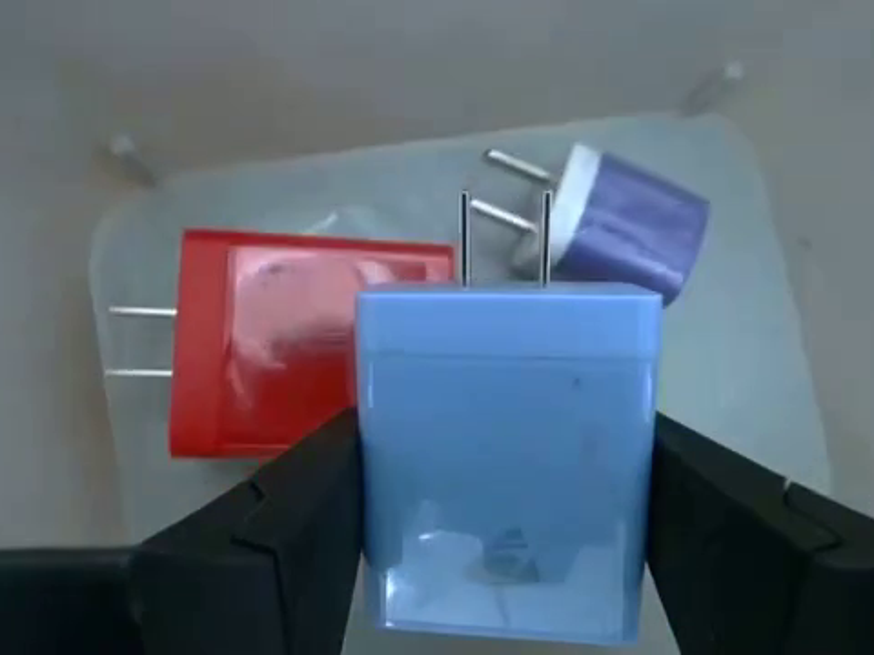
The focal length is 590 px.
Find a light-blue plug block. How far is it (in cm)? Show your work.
Location: (508, 372)
Edge pixels: (365, 463), (649, 463)
Apparent size = 649 - 365 = 284 px
Physical size ~ 4.1 cm
Depth = focal length * physical size / apparent size = 590 * 4.1 / 284 = 8.5 cm
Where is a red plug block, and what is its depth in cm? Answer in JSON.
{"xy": [270, 284], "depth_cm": 11.8}
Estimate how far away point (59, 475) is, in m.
0.11
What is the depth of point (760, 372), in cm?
16.1
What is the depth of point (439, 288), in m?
0.09
